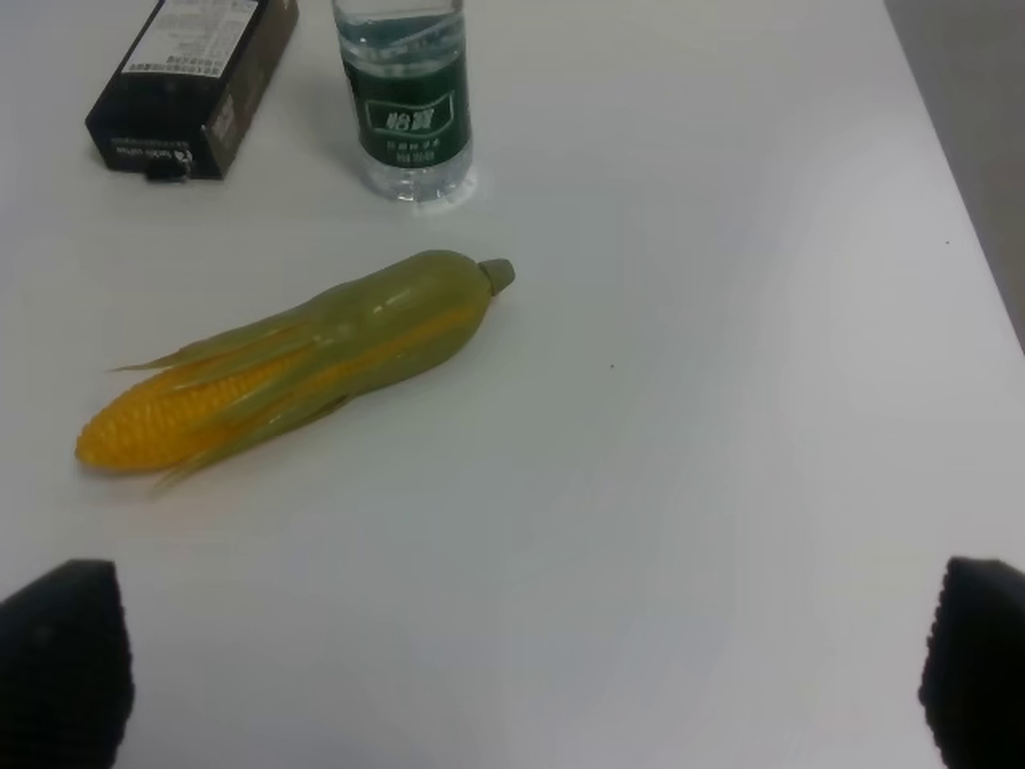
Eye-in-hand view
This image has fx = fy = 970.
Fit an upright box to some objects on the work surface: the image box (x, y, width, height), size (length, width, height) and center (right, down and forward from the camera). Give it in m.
1. yellow corn cob: [75, 252, 437, 227], [0.194, 0.038, 0.042], [-0.086, -0.007, 0.426] m

